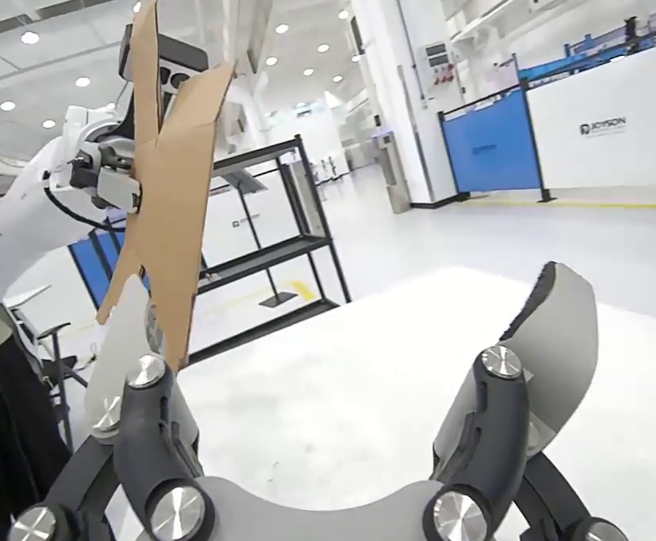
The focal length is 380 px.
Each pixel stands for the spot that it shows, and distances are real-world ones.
Q1. Report the point-to-point distance between the spot at 645,424 and the spot at 243,538.
A1. 355 millimeters

Q2. Give the depth of the spot at 75,493 relative to the camera.
A2. 81 millimeters

Q3. Camera-wise, the spot at 243,538 or the spot at 409,21, which is closer?
A3. the spot at 243,538

Q4. Check if the spot at 419,376 is closer to camera than the spot at 392,353.
A4. yes

Q5. What's the z-distance of the spot at 645,424 from the camera?
A5. 286 millimeters

